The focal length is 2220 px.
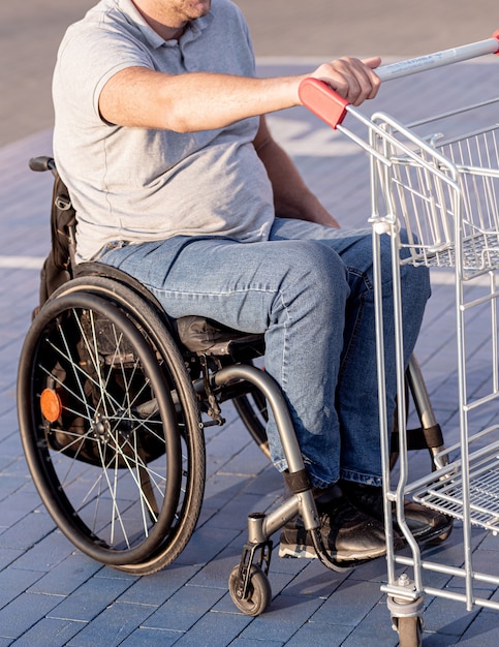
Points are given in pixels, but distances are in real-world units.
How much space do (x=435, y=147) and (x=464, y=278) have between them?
21.2 inches

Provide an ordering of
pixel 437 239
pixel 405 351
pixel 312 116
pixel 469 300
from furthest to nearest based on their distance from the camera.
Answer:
pixel 312 116
pixel 469 300
pixel 405 351
pixel 437 239

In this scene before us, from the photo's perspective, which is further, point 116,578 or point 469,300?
point 469,300

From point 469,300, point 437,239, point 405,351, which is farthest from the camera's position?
point 469,300

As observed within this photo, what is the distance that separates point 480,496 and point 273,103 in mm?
1098

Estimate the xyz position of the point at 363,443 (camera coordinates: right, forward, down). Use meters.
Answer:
(0.29, 5.73, 0.31)

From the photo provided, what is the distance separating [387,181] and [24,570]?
213 centimetres

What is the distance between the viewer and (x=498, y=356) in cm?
893

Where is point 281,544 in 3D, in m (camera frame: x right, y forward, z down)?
(0.08, 5.71, 0.57)

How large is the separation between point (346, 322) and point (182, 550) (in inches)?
29.0

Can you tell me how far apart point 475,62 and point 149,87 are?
1418cm

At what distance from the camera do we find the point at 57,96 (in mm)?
5934

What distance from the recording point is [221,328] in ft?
18.6

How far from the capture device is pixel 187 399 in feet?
17.7

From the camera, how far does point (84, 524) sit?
20.5 ft

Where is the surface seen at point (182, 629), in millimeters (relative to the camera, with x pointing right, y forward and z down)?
(-167, 5548, 764)

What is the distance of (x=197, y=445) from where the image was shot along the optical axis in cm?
541

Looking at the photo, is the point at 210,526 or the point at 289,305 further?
the point at 210,526

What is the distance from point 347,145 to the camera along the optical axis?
15.2 m

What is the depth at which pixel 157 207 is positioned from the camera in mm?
5909

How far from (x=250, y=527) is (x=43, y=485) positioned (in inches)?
38.1

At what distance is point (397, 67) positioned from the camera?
495 cm

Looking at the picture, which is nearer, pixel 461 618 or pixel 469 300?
pixel 461 618
